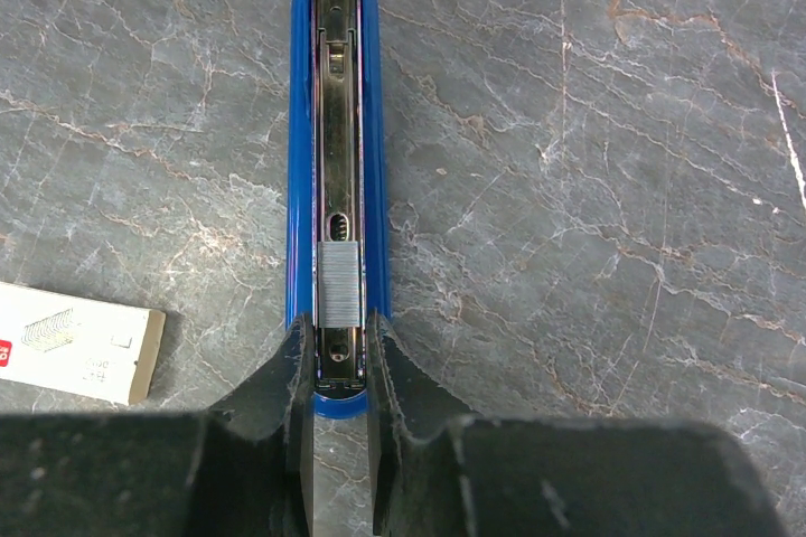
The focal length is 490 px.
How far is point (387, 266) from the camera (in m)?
0.150
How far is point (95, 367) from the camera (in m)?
0.155
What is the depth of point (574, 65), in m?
0.180
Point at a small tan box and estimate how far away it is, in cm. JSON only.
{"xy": [76, 346], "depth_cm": 15.6}
